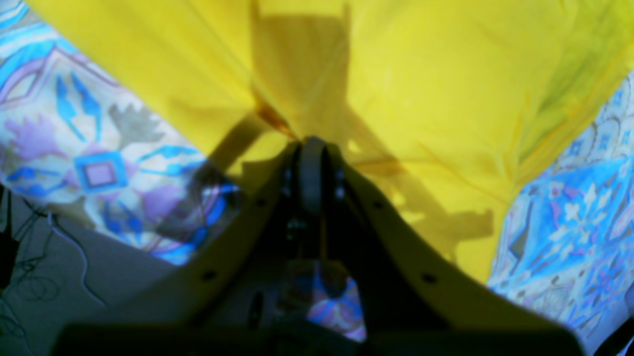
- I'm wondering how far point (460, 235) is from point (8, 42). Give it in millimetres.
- ~196 mm
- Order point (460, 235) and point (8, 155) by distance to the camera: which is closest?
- Point (8, 155)
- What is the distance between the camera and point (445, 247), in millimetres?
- ~150 mm
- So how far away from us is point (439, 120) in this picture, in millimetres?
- ~124 mm
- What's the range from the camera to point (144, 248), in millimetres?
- ~106 mm
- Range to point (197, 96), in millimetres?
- ~90 mm
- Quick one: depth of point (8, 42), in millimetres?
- ~75 mm
